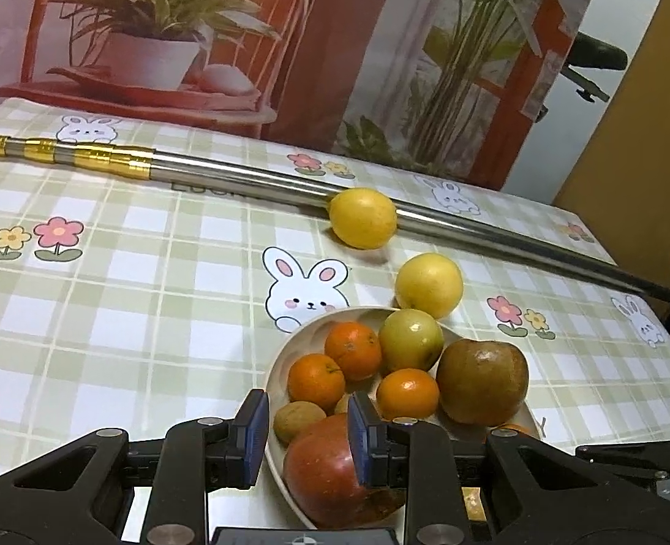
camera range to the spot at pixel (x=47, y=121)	17.1 in.
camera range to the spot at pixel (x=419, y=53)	26.9 in.
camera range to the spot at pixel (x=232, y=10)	22.5 in.
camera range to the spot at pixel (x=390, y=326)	11.7 in.
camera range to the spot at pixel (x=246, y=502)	8.4 in.
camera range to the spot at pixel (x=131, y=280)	11.9 in.
